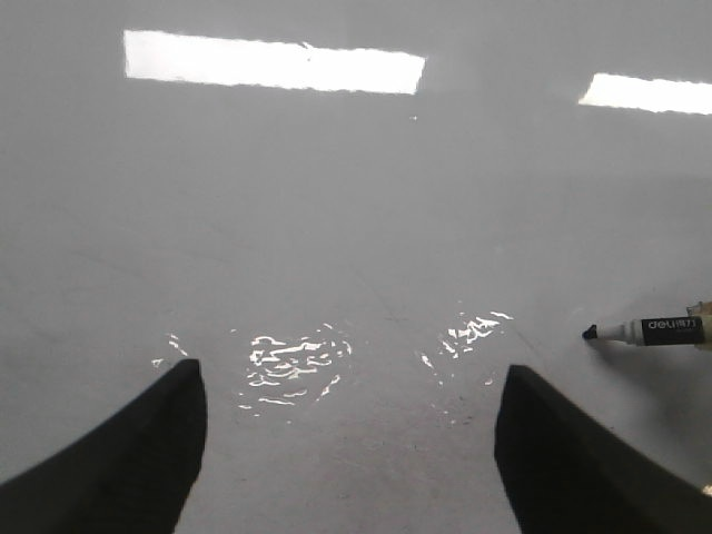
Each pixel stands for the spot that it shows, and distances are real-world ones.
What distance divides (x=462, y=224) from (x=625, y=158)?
0.126 meters

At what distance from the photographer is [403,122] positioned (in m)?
0.281

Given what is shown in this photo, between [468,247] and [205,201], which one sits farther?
[468,247]

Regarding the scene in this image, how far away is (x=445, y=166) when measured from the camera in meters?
0.287

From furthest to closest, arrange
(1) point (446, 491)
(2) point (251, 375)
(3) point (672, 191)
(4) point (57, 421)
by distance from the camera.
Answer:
(3) point (672, 191)
(1) point (446, 491)
(2) point (251, 375)
(4) point (57, 421)

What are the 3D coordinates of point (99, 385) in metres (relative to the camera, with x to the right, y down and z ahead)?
(-0.100, 0.055, 0.216)

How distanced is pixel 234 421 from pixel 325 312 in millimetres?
61

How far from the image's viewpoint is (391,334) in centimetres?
26.4

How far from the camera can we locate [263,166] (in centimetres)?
25.1

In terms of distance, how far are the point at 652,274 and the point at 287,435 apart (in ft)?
0.773

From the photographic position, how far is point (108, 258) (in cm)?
22.3

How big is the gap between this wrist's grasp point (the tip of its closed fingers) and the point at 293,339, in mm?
133

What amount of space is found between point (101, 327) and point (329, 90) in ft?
0.484

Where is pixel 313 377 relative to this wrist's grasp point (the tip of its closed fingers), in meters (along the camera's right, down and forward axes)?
(-0.019, 0.027, 0.131)

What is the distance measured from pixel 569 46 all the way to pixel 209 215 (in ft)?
0.774

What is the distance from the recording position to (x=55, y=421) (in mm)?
209

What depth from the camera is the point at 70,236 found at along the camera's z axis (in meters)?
0.218

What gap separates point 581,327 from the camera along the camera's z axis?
306mm

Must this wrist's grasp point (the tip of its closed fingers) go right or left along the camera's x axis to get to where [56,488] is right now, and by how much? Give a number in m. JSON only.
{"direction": "left", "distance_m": 0.036}

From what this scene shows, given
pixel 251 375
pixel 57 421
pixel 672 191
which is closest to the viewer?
pixel 57 421

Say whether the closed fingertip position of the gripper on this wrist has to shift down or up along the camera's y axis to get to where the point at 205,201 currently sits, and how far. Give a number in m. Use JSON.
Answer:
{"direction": "up", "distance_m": 0.052}

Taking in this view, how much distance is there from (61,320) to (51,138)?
0.237ft

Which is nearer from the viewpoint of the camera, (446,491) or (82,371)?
(82,371)

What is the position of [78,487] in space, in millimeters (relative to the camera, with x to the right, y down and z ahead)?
(-34, 30, 68)

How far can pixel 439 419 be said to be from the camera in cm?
26.7

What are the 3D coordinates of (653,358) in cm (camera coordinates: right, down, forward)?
(17.3, 6.6, 32.3)
